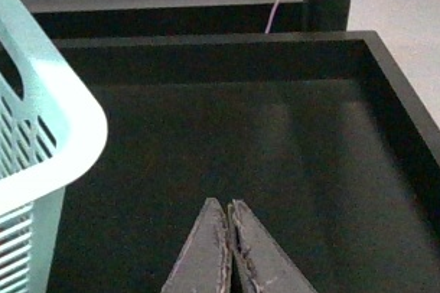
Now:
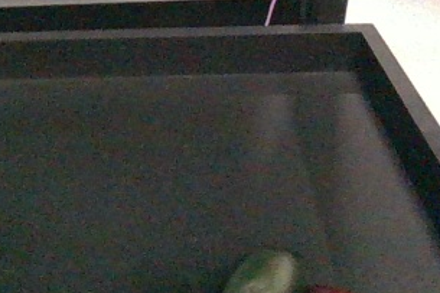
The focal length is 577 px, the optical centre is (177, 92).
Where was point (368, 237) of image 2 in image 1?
[372, 252]
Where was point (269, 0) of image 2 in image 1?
[269, 6]
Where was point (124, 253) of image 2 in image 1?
[123, 269]
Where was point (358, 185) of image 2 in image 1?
[362, 197]
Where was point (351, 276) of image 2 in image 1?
out of view
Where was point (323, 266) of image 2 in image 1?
[327, 282]
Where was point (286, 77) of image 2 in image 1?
[288, 85]
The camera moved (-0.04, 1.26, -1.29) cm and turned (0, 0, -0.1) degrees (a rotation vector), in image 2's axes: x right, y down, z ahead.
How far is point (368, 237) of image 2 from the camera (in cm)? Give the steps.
In image 1: (372, 252)
Lens distortion: small
Without the rotation = (372, 252) rotated by (0, 0, 0.1) degrees = (372, 252)
Disparity in y = 252 - 237 = 15 px
Pixels from centre = 252 - 92 = 160 px
Depth = (focal length * move down - pixels from centre * move ahead) / disparity = (577 * 1.26 - 160 * (-1.29)) / 15 = (727.02 - (-206.4)) / 15 = 933.42 / 15 = 62.2 cm
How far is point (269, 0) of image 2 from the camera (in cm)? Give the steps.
In image 1: (269, 6)
Lens distortion: small
Without the rotation = (269, 6) rotated by (0, 0, 0.1) degrees = (269, 6)
Disparity in y = 6 - 0 = 6 px, too small to triangulate
Depth by eye ~ 95.2 cm
